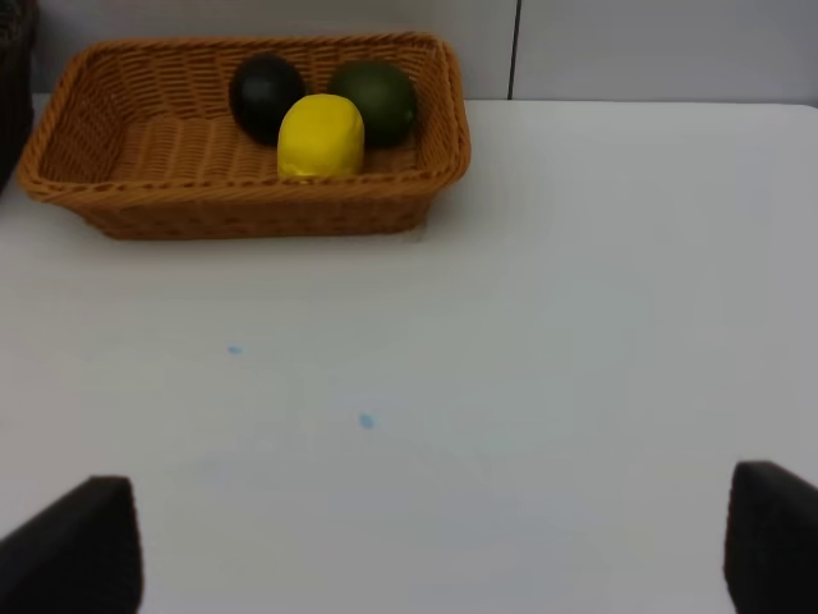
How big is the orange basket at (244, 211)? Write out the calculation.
Real size ≈ 29.1 cm
Edges: (30, 141), (470, 133)
Size in pixels = √((470 - 30)² + (141 - 133)²) = 440 px
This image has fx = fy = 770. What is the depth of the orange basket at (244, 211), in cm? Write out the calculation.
Depth = focal length · real size / size in pixels = 770 · 29.1 / 440 = 50.9 cm
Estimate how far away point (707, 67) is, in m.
0.64
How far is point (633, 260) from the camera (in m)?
0.53
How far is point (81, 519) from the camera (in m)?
0.10
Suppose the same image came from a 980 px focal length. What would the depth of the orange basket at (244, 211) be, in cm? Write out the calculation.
Depth = focal length · real size / size in pixels = 980 · 29.1 / 440 = 64.8 cm
